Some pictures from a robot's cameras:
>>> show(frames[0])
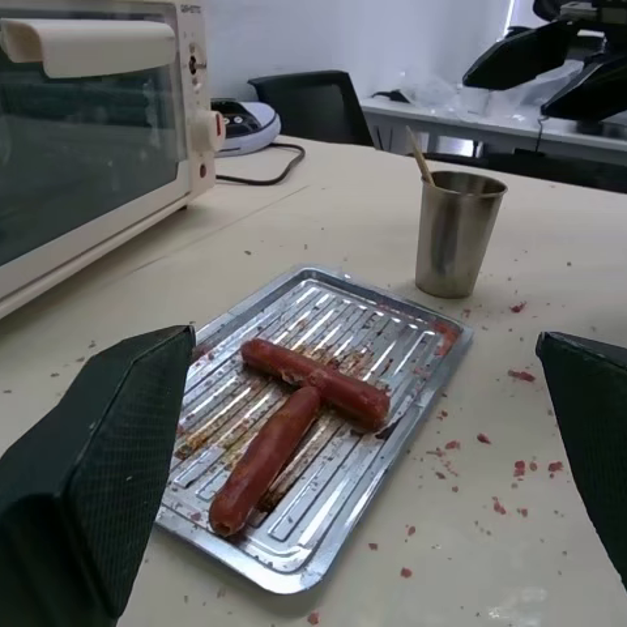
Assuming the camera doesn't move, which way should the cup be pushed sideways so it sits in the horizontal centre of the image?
left
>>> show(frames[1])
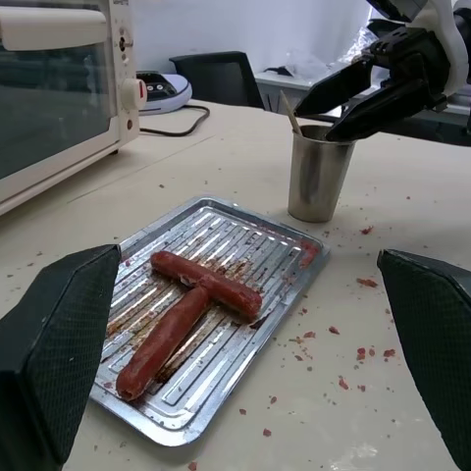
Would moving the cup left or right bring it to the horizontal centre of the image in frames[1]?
left
